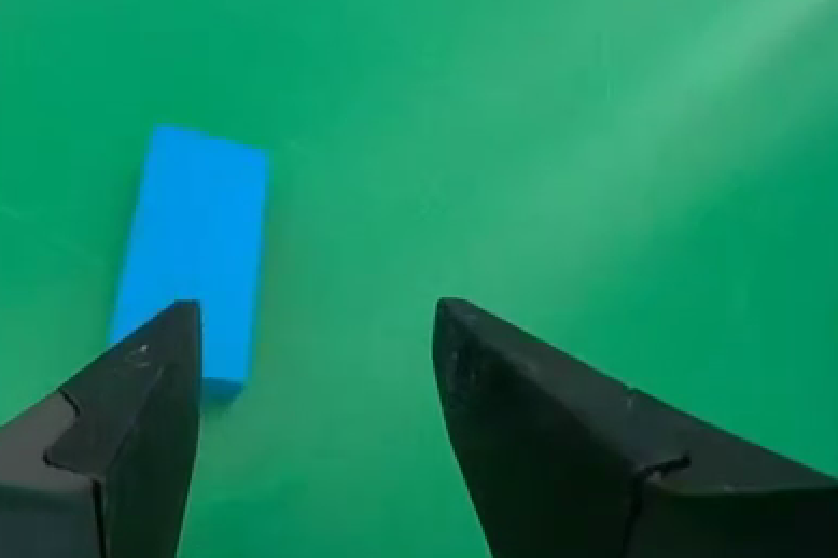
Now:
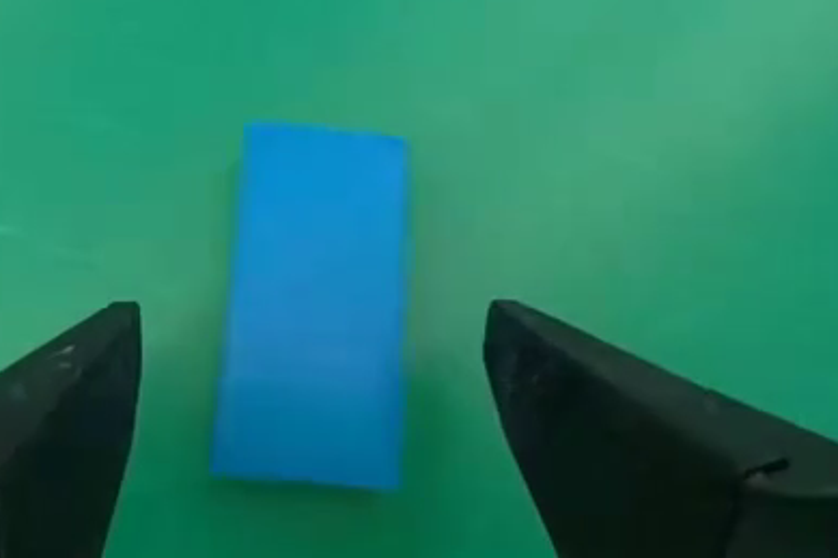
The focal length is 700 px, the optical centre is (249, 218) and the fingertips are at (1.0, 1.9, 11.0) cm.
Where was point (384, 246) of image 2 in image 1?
[250, 223]
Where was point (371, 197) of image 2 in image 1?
[243, 189]
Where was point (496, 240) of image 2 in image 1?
[330, 243]
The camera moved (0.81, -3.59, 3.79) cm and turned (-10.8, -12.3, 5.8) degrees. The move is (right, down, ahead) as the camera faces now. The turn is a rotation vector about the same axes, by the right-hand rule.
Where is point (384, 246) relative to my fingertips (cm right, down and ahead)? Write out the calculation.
In image 1: (250, 223)
Lens distortion: small
With the camera's turn undone = (250, 223) rotated by (10.8, 12.3, -5.8) degrees = (398, 80)
Parallax in y = 80 − 246 = -166 px
Pixels from centre = 80 − 218 = -138 px
Depth = (focal length × move down − pixels from centre × move ahead) ÷ parallax = (700 × (-3.59) − (-138) × 3.79) ÷ (-166) = (-2513 − (-523.02)) ÷ (-166) = -1989.98 ÷ (-166) = 12.0 cm
Right of the camera = (x − centre x) × depth ÷ focal length = (384 − 249) × 12.0 ÷ 700 = 2.3 cm
Down from the camera = (y − centre y) × depth ÷ focal length = (246 − 218) × 12.0 ÷ 700 = 0.5 cm
Offset = (right, down, depth) − fingertips = (2.3, 0.5, 12.0) − (1.0, 1.9, 11.0) = (1.3, -1.4, 1.0) cm
Is that point where the fingertips would close? maybe
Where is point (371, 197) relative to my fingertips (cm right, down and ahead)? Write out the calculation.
In image 1: (243, 189)
Lens distortion: small
With the camera's turn undone = (243, 189) rotated by (10.8, 12.3, -5.8) degrees = (387, 45)
Parallax in y = 45 − 197 = -152 px
Pixels from centre = 45 − 218 = -173 px
Depth = (focal length × move down − pixels from centre × move ahead) ÷ parallax = (700 × (-3.59) − (-173) × 3.79) ÷ (-152) = (-2513 − (-655.67)) ÷ (-152) = -1857.33 ÷ (-152) = 12.2 cm
Right of the camera = (x − centre x) × depth ÷ focal length = (371 − 249) × 12.2 ÷ 700 = 2.1 cm
Down from the camera = (y − centre y) × depth ÷ focal length = (197 − 218) × 12.2 ÷ 700 = -0.4 cm
Offset = (right, down, depth) − fingertips = (2.1, -0.4, 12.2) − (1.0, 1.9, 11.0) = (1.1, -2.3, 1.2) cm
Is that point where the fingertips would close? no
